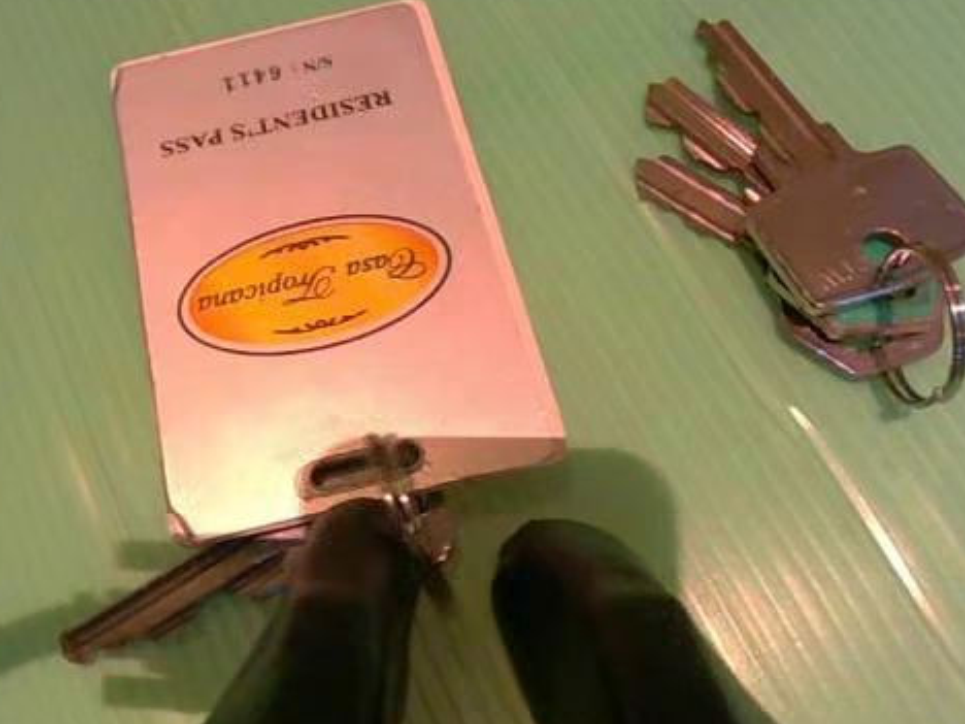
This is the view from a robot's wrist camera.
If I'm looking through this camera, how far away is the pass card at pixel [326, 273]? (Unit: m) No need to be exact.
0.12

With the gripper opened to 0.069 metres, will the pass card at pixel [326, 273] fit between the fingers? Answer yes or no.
yes

